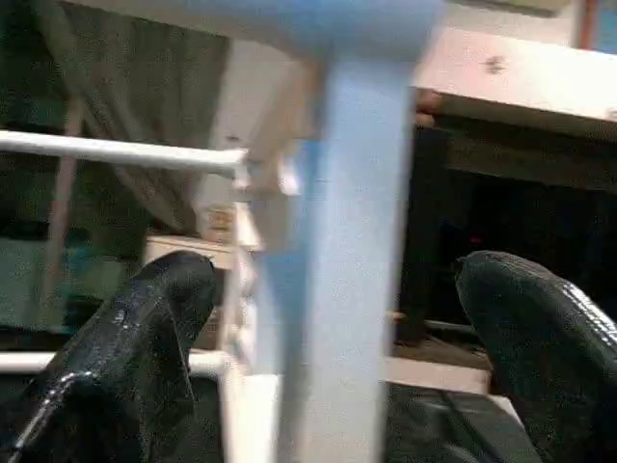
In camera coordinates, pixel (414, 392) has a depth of 64.4 cm.
